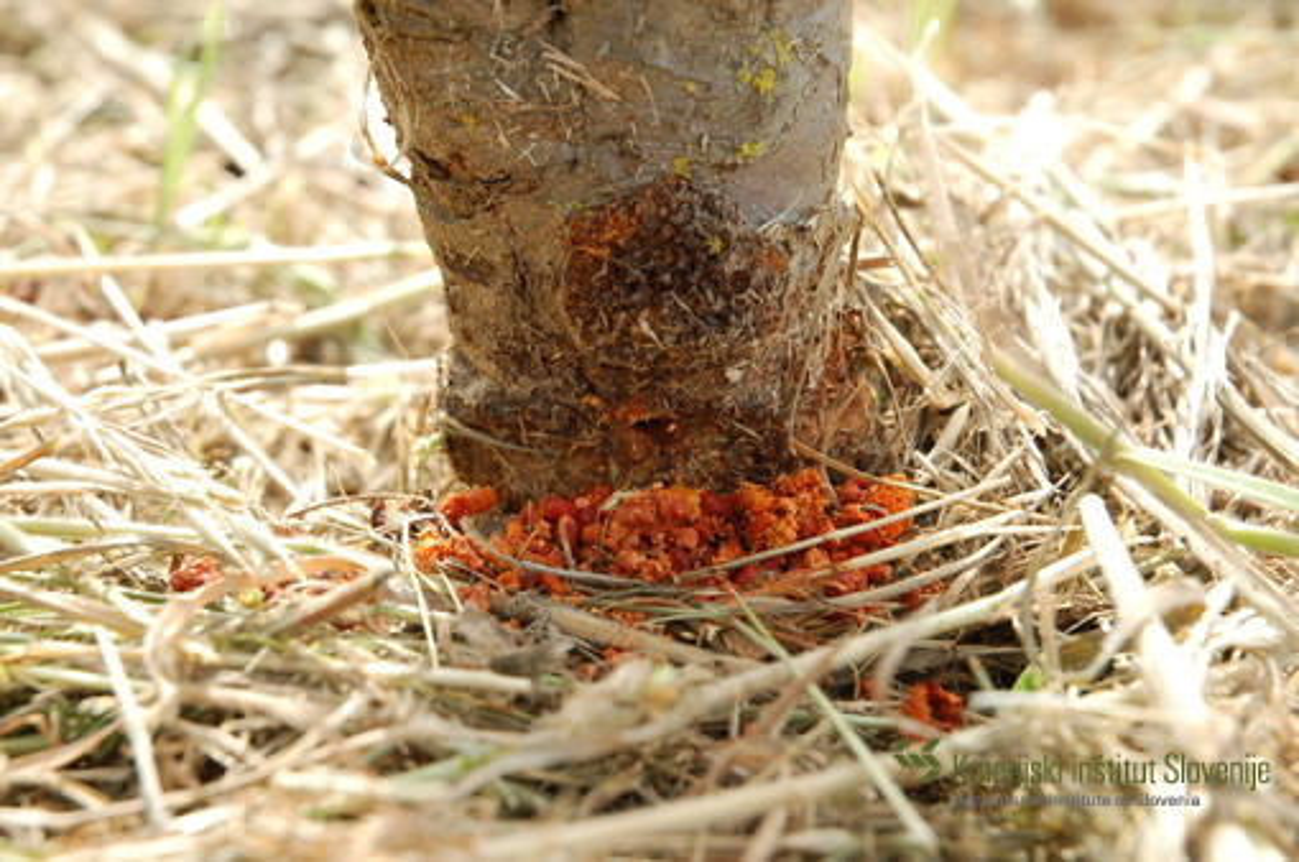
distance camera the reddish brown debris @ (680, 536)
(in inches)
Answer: It's roughly 13.9in from the lens.
